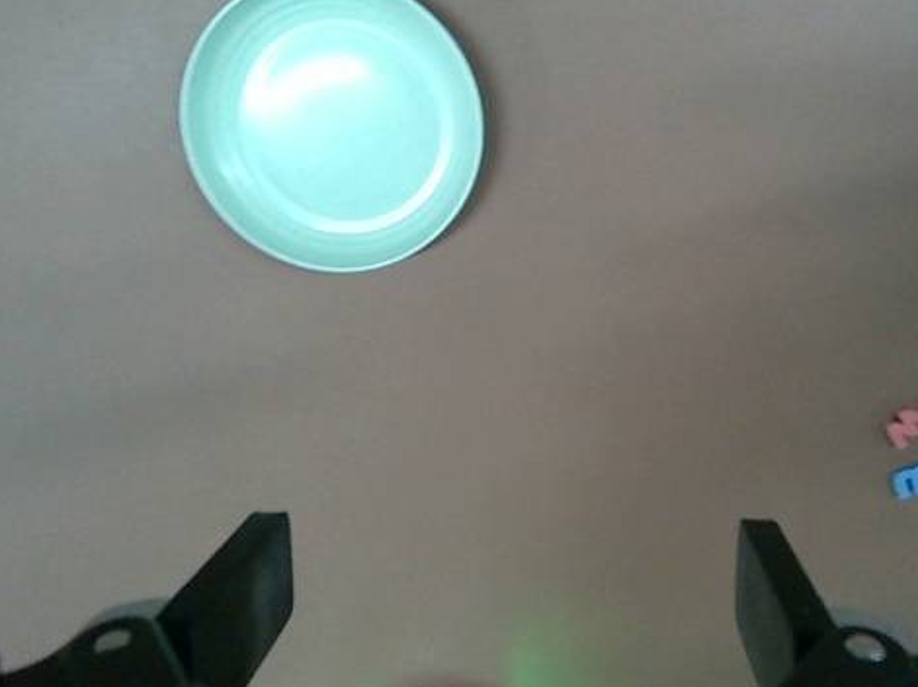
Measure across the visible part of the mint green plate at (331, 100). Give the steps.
Actual size ≈ 20.2 cm
Edges: (180, 121), (483, 121)
Size in the image = 483 - 180 = 303 px
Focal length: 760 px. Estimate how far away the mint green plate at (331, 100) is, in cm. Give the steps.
Distance from the camera = focal length * actual size / size in the image = 760 * 20.2 / 303 = 50.7 cm
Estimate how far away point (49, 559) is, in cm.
61.8
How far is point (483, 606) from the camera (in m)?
0.647
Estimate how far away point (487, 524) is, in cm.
62.5
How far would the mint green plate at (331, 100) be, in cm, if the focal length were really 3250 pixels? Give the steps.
Distance from the camera = focal length * actual size / size in the image = 3250 * 20.2 / 303 = 216.7 cm
